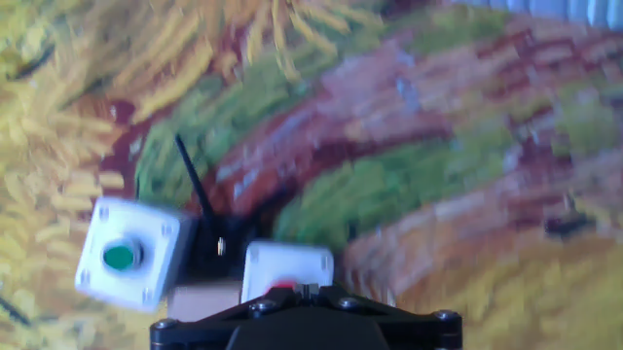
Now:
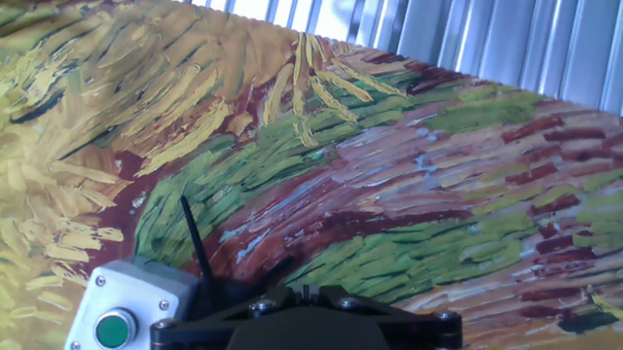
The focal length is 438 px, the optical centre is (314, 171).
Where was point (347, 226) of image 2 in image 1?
[335, 154]
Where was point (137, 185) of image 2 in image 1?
[133, 131]
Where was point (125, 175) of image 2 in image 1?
[120, 122]
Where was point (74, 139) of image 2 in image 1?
[69, 90]
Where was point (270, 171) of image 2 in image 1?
[258, 108]
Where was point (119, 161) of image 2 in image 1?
[113, 110]
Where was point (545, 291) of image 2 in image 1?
[529, 200]
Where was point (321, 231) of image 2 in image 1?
[312, 162]
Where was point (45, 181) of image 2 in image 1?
[45, 133]
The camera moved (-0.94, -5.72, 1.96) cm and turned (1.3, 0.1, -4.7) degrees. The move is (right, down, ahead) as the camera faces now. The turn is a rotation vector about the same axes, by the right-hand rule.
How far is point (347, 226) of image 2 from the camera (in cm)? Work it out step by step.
Match in image 1: (335, 154)
Lens distortion: small
Corrected for the turn = (335, 154) rotated by (-1.3, -0.1, 4.7) degrees = (335, 166)
Disparity in y = 166 - 226 = -60 px
Pixels from centre = 166 - 171 = -5 px
Depth = (focal length · move down - pixels from centre · move ahead) / disparity = (438 · (-5.72) - (-5) · 1.96) / (-60) = (-2505.36 - (-9.8)) / (-60) = -2495.56 / (-60) = 41.6 cm
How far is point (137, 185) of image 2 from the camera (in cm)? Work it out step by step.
Match in image 1: (133, 131)
Lens distortion: small
Corrected for the turn = (133, 131) rotated by (-1.3, -0.1, 4.7) degrees = (136, 126)
Disparity in y = 126 - 185 = -59 px
Pixels from centre = 126 - 171 = -45 px
Depth = (focal length · move down - pixels from centre · move ahead) / disparity = (438 · (-5.72) - (-45) · 1.96) / (-59) = (-2505.36 - (-88.2)) / (-59) = -2417.16 / (-59) = 41.0 cm
